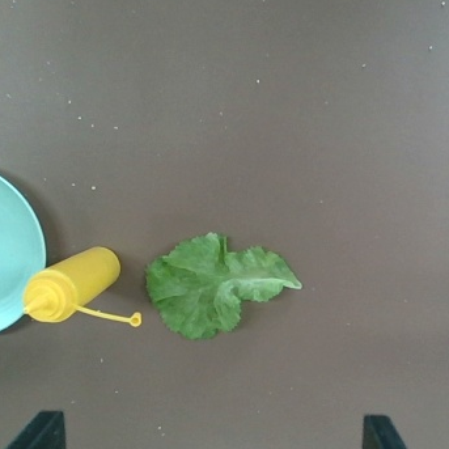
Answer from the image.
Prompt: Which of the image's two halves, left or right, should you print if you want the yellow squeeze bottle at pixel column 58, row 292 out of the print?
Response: Right.

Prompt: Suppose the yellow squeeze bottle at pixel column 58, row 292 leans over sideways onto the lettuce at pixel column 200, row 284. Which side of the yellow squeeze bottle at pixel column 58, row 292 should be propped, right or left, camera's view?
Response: Right.

